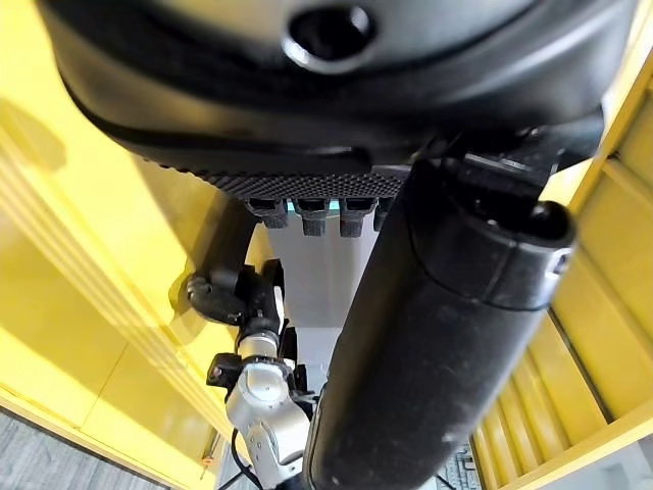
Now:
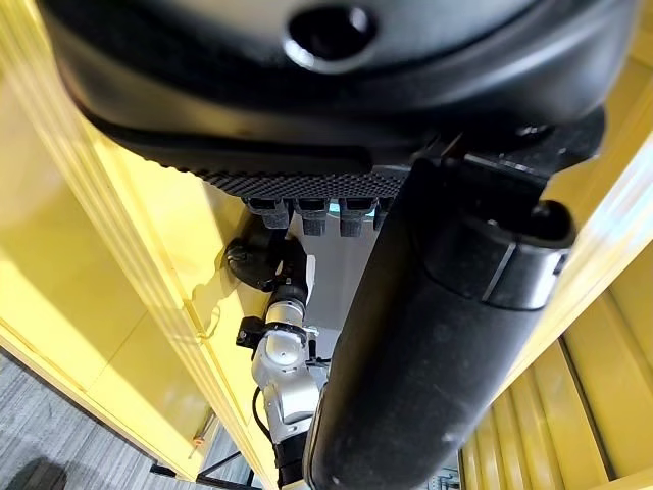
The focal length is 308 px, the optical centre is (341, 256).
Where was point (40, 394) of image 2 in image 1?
[35, 440]
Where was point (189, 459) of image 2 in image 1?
[201, 480]
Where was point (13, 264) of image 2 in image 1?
out of view
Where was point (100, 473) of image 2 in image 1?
out of view
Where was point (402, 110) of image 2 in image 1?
on the gripper
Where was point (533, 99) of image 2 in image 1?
on the gripper
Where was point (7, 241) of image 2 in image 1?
out of view
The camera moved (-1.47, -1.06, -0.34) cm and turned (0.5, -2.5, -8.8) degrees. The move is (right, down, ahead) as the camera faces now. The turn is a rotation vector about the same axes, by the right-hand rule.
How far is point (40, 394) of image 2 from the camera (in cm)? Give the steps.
In image 1: (35, 440)
Lens distortion: too large to triangulate
Estimated depth ≈ 75.2 cm
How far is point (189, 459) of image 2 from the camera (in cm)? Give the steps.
In image 1: (201, 480)
Lens distortion: small
With the camera's turn undone = (201, 480) rotated by (-0.5, 2.5, 8.8) degrees = (184, 457)
Parallax in x = 184 - 189 = -5 px, too small to triangulate
Estimated depth ≈ 96.1 cm
